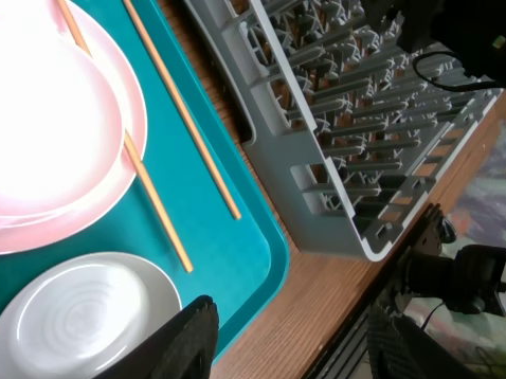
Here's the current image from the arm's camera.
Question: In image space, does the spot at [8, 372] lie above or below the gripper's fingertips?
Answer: below

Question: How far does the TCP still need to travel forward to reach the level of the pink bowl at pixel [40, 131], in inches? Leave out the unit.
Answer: 6.7

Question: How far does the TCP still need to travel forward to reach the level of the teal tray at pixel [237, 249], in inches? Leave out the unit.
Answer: 9.0

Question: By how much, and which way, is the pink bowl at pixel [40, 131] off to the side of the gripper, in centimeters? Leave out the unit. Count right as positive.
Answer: -18.3

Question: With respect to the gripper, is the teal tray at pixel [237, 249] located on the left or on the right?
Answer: left

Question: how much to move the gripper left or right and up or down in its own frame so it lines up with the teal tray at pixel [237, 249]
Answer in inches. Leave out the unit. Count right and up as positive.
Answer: (-2.3, -5.6)

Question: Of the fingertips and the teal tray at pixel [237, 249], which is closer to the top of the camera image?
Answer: the teal tray at pixel [237, 249]

